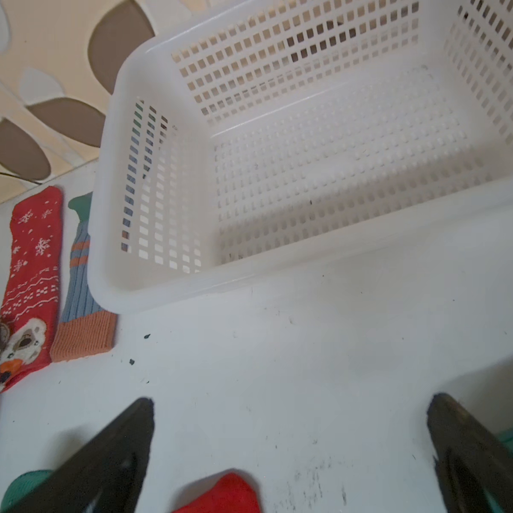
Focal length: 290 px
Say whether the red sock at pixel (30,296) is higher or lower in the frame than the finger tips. higher
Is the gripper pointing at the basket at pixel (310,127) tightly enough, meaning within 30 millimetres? no
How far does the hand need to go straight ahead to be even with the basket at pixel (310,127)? approximately 295 millimetres
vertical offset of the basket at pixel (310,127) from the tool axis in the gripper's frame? up: 62 millimetres
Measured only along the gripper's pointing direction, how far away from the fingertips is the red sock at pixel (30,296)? approximately 219 millimetres
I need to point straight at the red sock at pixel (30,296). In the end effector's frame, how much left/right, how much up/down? left: 300 millimetres; down: 107 millimetres
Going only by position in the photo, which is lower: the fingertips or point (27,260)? the fingertips
